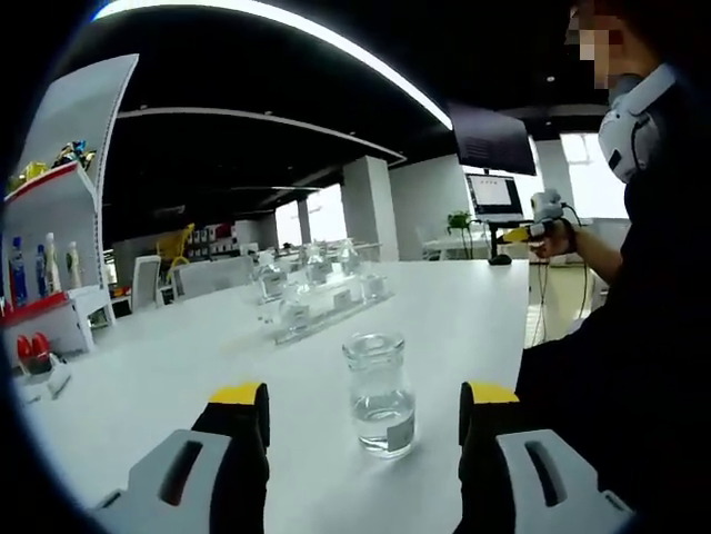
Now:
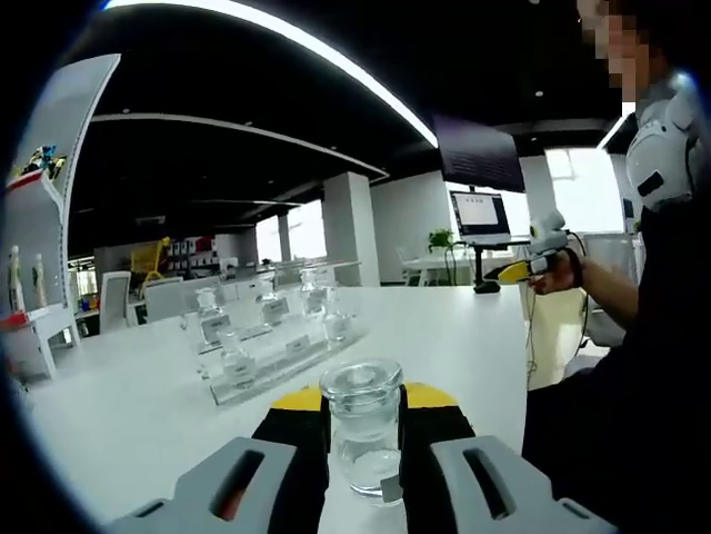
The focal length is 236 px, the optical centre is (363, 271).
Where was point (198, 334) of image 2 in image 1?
[258, 288]
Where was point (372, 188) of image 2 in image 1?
[391, 171]
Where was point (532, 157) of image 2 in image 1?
[548, 141]
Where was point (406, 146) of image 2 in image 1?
[422, 129]
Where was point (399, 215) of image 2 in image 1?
[418, 198]
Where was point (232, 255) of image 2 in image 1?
[252, 240]
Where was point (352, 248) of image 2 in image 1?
[373, 230]
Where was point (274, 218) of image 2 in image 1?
[294, 203]
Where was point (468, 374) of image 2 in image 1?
[480, 316]
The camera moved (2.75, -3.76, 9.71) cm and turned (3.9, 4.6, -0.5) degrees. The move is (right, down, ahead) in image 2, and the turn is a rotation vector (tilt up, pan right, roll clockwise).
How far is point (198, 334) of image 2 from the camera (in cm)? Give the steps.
Same point in image 1: (258, 288)
Lens distortion: too large to triangulate
Estimated depth ≈ 28.0 cm
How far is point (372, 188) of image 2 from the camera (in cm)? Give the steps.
Same point in image 1: (391, 171)
Lens distortion: small
Corrected for the turn = (391, 171) rotated by (-3.9, -4.6, 0.5) degrees = (372, 190)
Disparity in y = 190 - 188 = 2 px, too small to triangulate
Estimated depth ≈ 571.5 cm
